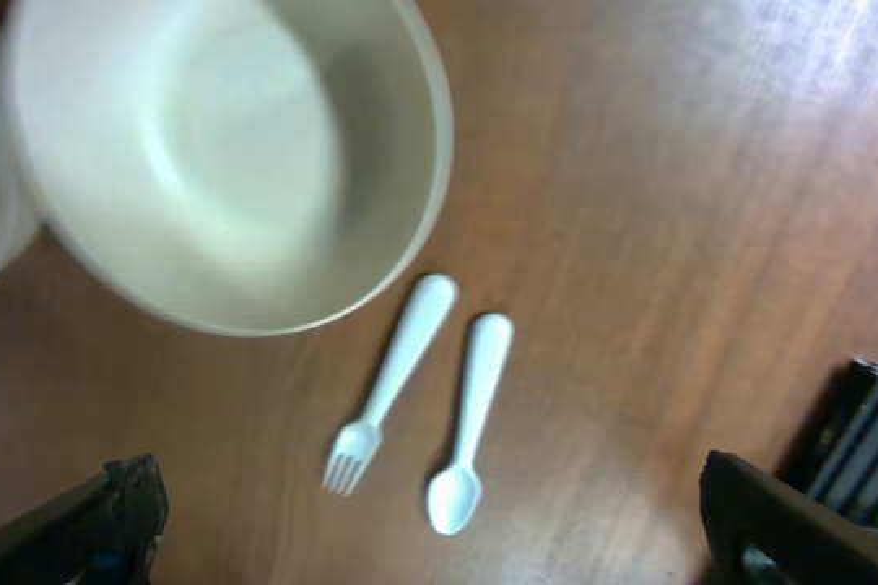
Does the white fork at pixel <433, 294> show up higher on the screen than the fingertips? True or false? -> True.
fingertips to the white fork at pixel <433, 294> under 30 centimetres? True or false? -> True.
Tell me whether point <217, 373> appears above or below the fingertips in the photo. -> Above.
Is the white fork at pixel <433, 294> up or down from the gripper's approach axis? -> Down.
